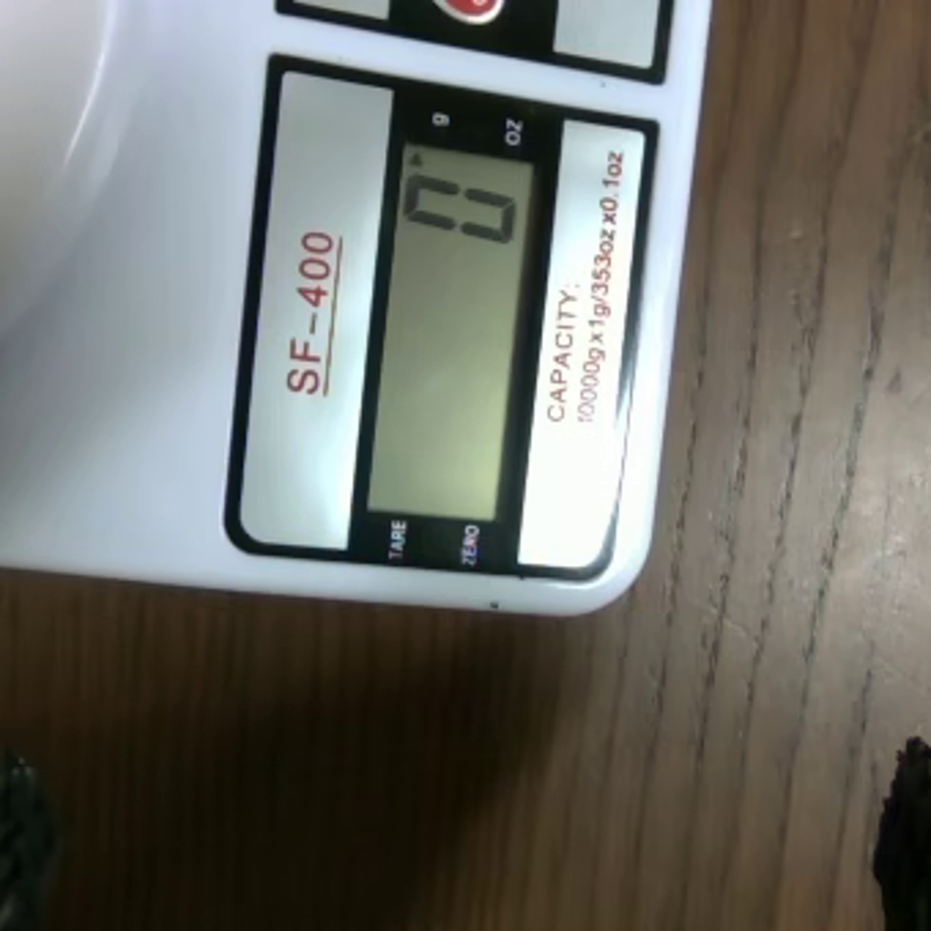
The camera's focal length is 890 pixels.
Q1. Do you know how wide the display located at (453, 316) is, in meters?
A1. I'd estimate 0.019 m.

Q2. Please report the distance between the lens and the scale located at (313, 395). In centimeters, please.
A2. 12.5 cm, roughly.

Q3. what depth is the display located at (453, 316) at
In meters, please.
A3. Roughly 0.128 m.

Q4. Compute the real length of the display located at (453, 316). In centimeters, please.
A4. 5.2 cm, roughly.

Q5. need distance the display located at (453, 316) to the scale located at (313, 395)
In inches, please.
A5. Somewhere around 0.9 in.

